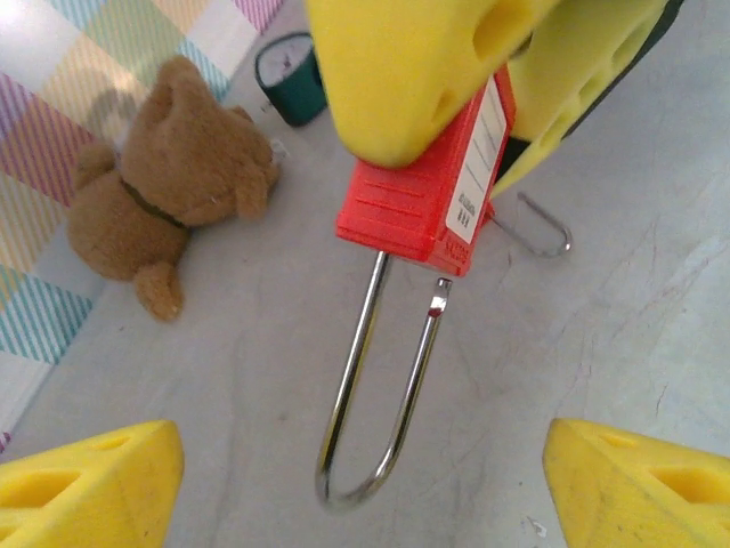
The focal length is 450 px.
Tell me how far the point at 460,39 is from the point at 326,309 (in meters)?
0.31

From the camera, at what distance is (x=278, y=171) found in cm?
47.4

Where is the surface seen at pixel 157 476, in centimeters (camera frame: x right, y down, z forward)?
(-3.8, 3.8, 8.4)

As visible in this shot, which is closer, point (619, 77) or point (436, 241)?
point (436, 241)

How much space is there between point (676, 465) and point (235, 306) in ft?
1.26

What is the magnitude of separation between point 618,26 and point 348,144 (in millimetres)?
68

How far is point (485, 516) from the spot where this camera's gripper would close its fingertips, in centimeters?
19.2

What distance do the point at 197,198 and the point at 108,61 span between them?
0.24m

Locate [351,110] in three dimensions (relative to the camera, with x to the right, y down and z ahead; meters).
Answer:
(-0.001, -0.029, 0.079)

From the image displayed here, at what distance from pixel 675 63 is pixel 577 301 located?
0.18 meters

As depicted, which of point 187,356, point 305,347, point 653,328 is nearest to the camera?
point 653,328

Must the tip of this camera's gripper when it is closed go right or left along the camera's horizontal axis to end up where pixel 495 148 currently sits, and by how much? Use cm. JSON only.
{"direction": "right", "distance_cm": 3.1}

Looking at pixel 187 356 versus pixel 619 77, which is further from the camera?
pixel 187 356

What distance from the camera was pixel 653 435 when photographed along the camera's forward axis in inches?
8.74

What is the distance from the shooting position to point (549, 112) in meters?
0.11

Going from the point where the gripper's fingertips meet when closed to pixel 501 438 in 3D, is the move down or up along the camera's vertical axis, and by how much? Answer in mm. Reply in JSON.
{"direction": "down", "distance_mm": 59}

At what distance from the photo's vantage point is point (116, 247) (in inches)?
17.37

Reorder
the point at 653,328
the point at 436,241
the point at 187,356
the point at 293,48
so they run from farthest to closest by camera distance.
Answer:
the point at 293,48 → the point at 187,356 → the point at 653,328 → the point at 436,241

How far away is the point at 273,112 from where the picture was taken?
1.740 feet

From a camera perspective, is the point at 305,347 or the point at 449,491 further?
the point at 305,347

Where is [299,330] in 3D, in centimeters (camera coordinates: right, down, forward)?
(-4.8, 4.5, 36.7)

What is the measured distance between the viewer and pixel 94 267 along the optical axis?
45.7 centimetres

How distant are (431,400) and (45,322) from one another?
479 millimetres

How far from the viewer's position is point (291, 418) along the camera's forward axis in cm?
33.4

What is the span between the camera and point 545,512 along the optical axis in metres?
0.23

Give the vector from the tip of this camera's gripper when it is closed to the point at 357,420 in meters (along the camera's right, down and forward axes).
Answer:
(-0.002, 0.064, 0.213)

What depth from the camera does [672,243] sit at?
0.26 m
